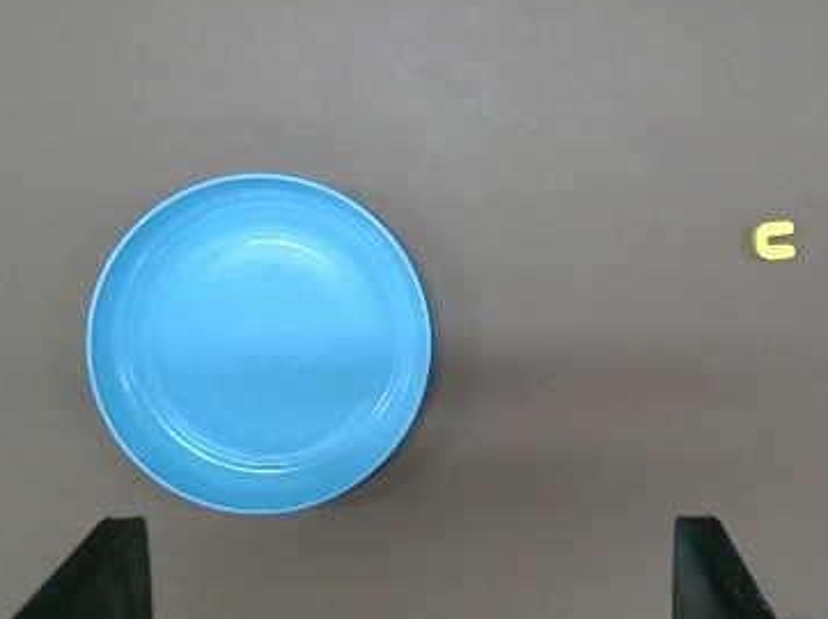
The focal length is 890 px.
[INFO] the blue plate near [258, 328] horizontal offset from tool tip: 117 mm to the left
[INFO] remaining stroke from the fingertips to the blue plate: 363 mm
